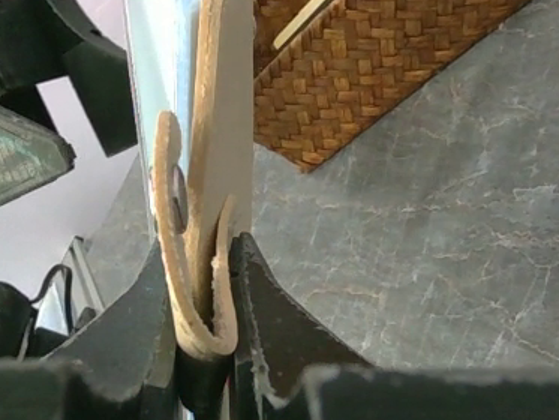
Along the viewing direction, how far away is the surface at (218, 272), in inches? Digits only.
4.4
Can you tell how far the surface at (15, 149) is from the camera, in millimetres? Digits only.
240
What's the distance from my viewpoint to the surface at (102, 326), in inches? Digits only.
3.6
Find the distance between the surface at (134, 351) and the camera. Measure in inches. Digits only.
3.2
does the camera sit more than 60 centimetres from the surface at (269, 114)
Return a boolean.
False
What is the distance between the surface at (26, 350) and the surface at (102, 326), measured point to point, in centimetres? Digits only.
52.2
